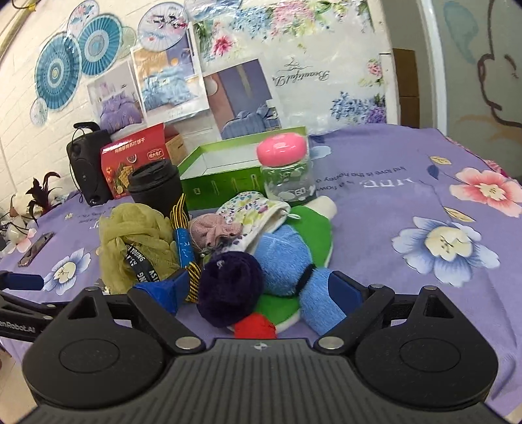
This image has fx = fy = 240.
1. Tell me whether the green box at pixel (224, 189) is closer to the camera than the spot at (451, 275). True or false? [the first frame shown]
false
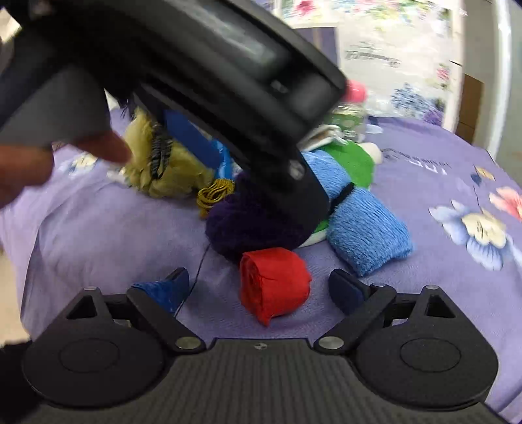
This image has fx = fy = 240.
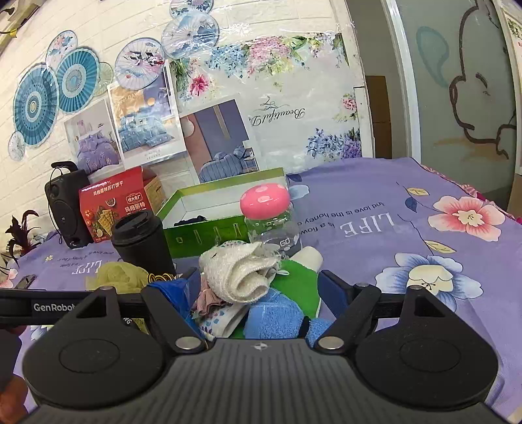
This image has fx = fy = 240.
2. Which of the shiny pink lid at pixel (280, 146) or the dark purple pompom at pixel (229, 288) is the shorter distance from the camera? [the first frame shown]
the dark purple pompom
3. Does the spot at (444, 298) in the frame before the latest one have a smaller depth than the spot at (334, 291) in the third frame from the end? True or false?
true
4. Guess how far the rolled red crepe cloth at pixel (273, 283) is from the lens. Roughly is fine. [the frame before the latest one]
11 cm
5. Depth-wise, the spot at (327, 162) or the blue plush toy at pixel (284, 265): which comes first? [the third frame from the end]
the blue plush toy at pixel (284, 265)
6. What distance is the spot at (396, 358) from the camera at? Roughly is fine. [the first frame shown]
4 cm
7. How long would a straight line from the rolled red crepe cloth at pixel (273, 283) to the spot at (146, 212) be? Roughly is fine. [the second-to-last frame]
17 cm
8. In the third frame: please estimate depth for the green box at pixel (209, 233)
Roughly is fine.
42 cm
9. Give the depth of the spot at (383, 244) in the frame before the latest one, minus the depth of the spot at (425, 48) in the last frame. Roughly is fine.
-38 cm
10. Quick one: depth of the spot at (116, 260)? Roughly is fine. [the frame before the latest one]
17 cm
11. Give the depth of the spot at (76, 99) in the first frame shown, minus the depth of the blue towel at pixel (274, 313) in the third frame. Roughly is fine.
40 cm
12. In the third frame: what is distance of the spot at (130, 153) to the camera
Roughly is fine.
62 cm
